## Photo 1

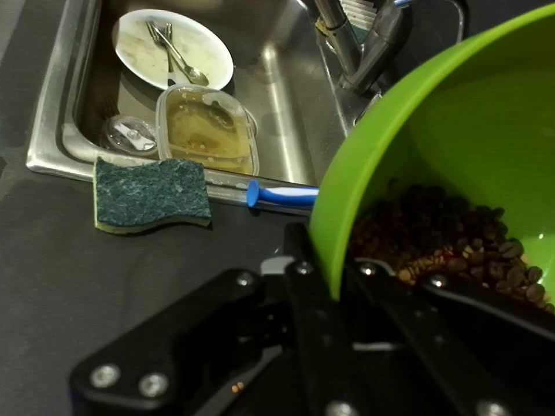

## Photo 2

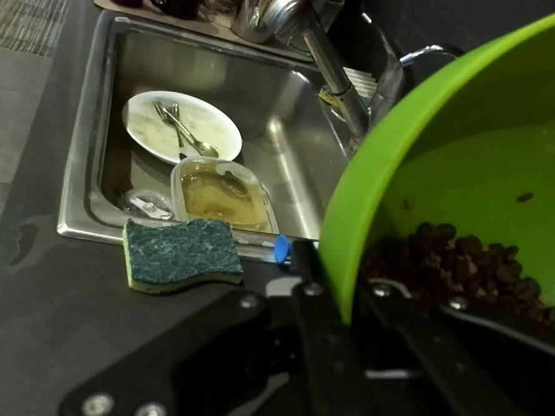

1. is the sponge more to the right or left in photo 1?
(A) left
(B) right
A
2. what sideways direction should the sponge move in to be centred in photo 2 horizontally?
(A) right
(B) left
A
